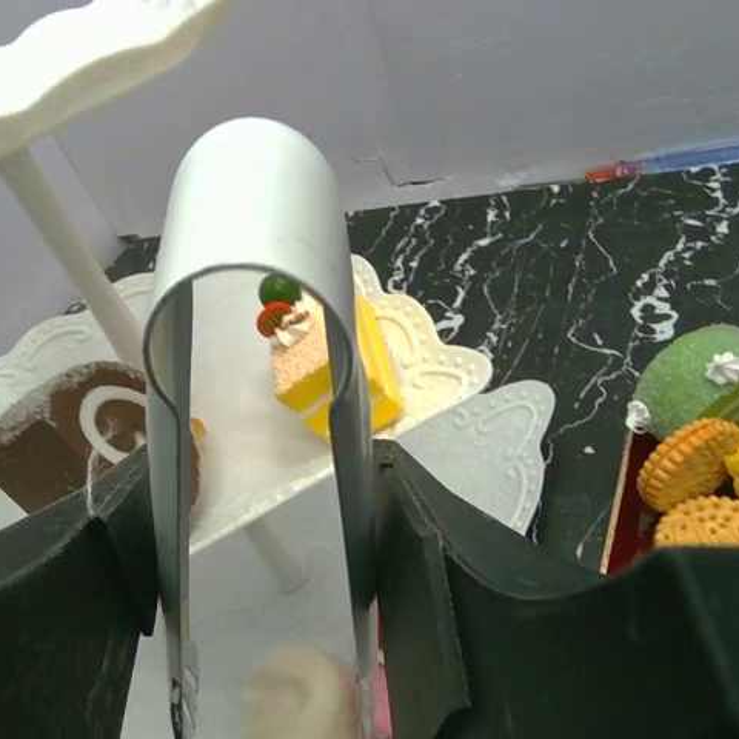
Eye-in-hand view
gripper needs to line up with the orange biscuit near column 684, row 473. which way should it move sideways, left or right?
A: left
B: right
B
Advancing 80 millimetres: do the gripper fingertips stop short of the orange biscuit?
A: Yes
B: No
B
